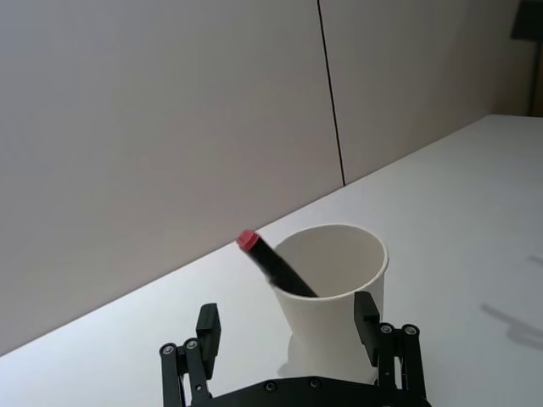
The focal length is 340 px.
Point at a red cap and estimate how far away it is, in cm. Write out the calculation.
Position in the image: (248, 240)
Endpoints: (239, 247), (254, 232)
Span in pixels = √((254 − 239)² + (247 − 232)²) = 21 px
True span ≈ 1.3 cm
Depth = focal length × true span ÷ span in pixels = 340 × 1.3 ÷ 21 = 21.0 cm
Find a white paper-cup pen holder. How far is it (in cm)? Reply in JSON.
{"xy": [333, 281], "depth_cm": 28.1}
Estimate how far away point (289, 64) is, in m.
0.45
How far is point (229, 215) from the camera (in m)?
0.47
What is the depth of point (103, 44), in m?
0.34
